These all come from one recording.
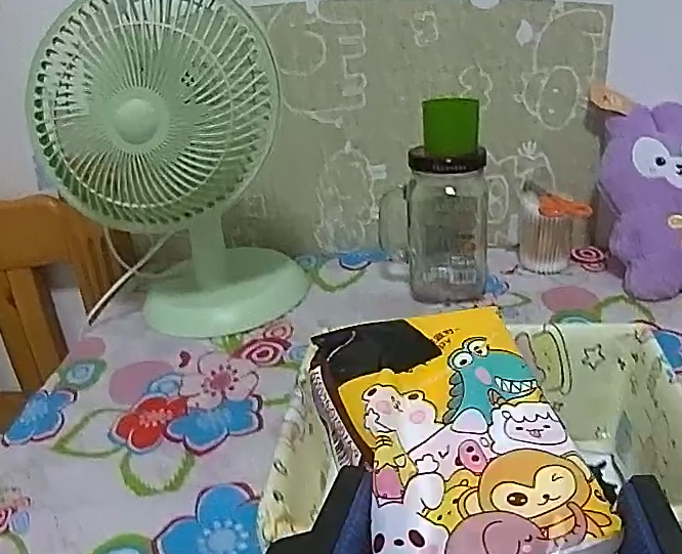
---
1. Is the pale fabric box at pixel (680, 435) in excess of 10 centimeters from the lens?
Yes
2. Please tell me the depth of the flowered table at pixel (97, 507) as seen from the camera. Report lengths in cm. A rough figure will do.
I'd estimate 38 centimeters.
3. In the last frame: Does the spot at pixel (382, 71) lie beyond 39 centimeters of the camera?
Yes
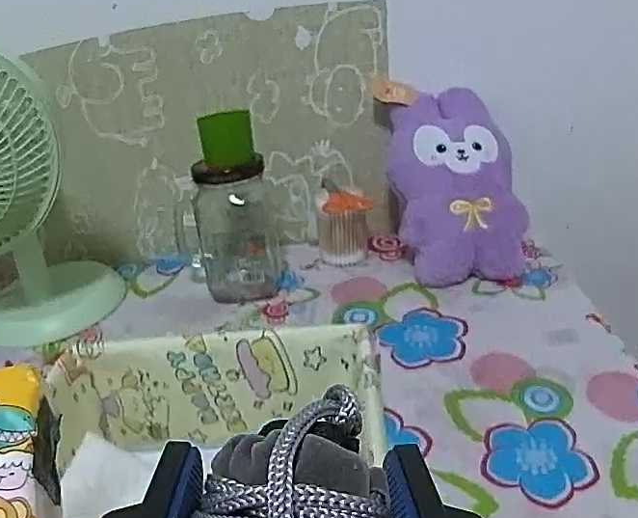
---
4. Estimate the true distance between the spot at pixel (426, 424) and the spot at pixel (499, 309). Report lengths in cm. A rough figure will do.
Looks like 18 centimeters.
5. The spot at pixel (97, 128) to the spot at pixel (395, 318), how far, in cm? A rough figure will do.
My estimate is 41 centimeters.
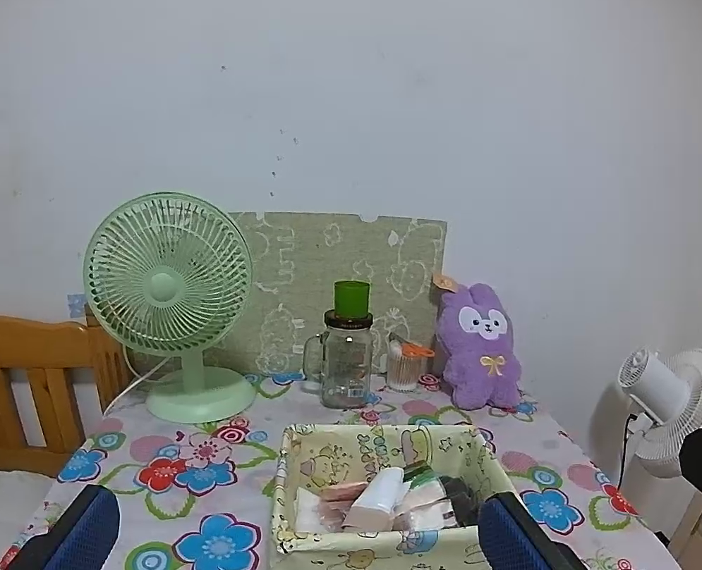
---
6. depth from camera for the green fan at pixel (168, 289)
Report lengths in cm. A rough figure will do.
Approximately 48 centimeters.
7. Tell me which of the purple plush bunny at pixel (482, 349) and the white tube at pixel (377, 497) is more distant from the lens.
The purple plush bunny is further away.
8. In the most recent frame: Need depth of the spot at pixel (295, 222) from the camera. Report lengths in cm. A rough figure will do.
I'd estimate 72 centimeters.
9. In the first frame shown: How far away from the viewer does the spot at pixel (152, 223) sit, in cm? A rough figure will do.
Looks like 52 centimeters.
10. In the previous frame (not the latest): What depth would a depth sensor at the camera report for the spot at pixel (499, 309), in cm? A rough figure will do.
About 54 centimeters.
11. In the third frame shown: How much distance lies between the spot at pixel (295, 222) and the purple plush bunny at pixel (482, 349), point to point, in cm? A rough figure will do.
Around 37 centimeters.
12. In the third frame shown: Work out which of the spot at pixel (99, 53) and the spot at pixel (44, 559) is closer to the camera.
The spot at pixel (44, 559), it seems.
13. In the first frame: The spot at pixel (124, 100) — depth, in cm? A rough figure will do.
Depth: 44 centimeters.
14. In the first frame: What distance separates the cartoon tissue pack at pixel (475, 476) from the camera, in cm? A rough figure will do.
Looks like 11 centimeters.
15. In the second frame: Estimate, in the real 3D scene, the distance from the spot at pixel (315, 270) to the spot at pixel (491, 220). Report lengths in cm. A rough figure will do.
That's roughly 20 centimeters.
